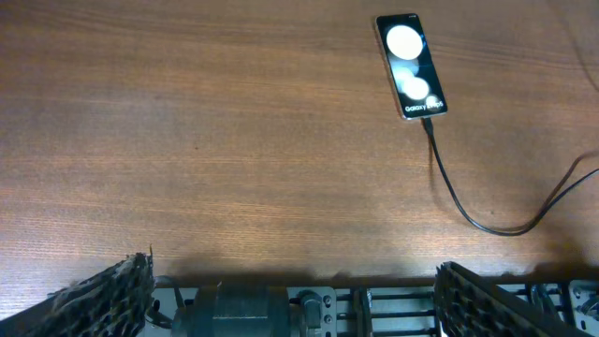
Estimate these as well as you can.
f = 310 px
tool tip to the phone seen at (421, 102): 15.8 in
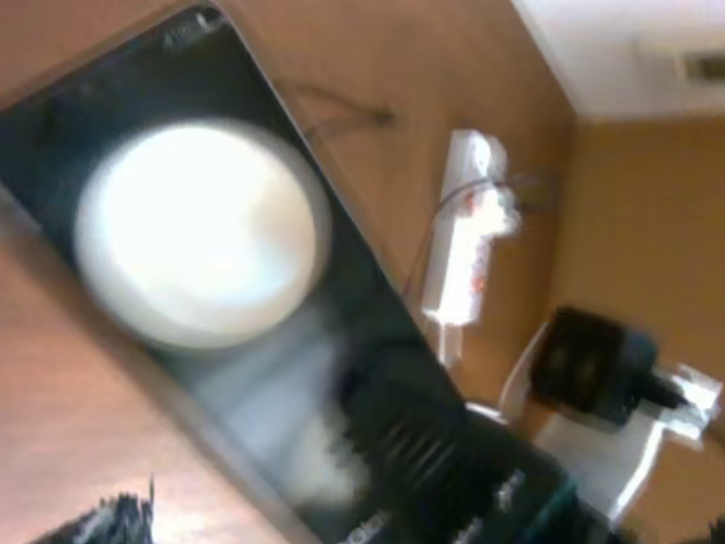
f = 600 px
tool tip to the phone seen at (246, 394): 3.5 in
